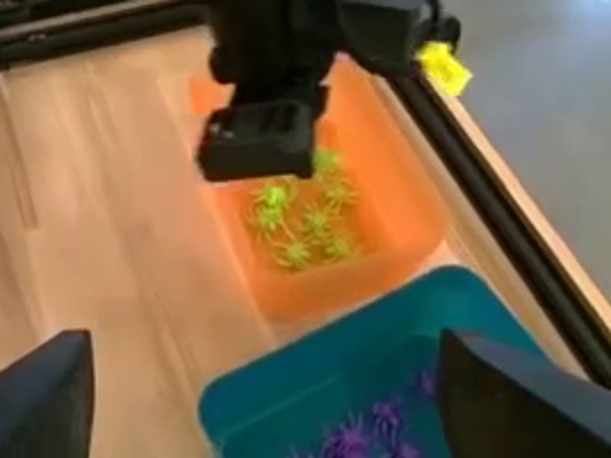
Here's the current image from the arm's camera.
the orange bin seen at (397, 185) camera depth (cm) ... 55.5
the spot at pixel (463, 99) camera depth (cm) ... 188.1
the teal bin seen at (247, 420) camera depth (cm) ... 44.1
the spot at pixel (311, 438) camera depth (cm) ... 44.5
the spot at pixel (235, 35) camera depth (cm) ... 37.5
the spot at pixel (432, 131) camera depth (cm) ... 59.1
